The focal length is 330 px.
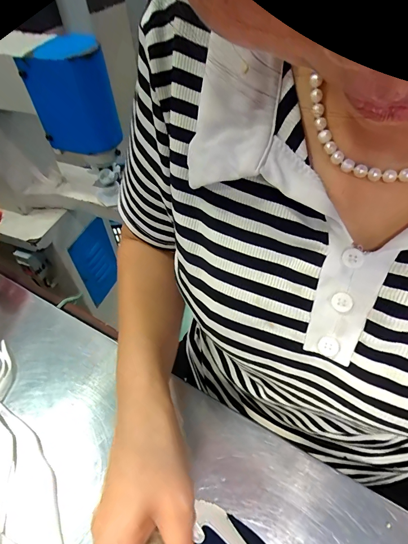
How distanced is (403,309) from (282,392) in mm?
121

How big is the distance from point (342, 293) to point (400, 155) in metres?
0.08

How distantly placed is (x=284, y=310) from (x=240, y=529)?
0.21m

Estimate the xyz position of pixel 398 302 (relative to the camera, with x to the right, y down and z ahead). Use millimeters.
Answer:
(102, 16, 174)

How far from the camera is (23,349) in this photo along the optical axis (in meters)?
0.39

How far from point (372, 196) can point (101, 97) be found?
1.598ft

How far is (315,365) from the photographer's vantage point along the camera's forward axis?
0.670 ft

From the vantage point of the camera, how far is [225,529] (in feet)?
0.90

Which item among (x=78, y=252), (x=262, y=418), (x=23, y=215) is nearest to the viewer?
(x=262, y=418)

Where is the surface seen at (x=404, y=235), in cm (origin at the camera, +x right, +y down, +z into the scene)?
(9.9, -1.8, 16.4)

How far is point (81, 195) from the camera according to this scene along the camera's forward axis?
685mm

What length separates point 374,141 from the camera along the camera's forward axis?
6.81 inches

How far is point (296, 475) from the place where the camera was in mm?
401

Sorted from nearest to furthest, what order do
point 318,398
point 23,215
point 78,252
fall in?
point 318,398, point 23,215, point 78,252

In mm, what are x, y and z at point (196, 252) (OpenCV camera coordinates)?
(-5, -14, 233)

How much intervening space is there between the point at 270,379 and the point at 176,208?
0.476 ft

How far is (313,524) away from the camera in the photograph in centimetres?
37.5

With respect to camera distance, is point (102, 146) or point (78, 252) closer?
point (102, 146)

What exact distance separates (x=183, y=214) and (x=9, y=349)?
0.30 m

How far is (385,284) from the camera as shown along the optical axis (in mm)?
178

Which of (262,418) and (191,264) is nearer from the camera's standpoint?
(191,264)

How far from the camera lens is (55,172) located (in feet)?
2.48

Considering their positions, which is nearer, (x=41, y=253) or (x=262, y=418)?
(x=262, y=418)
